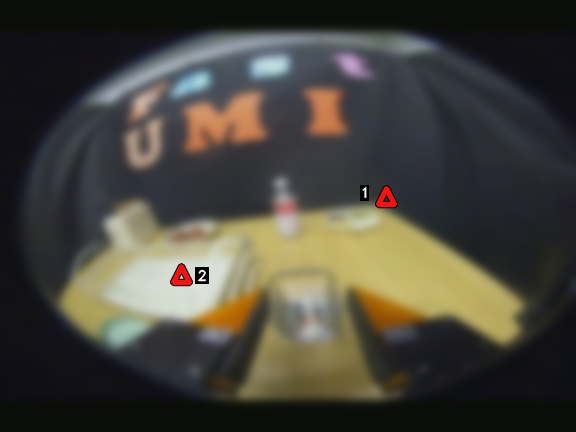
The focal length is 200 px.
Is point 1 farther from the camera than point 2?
Yes.
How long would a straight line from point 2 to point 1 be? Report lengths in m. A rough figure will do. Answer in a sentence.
They're about 0.78 m apart.
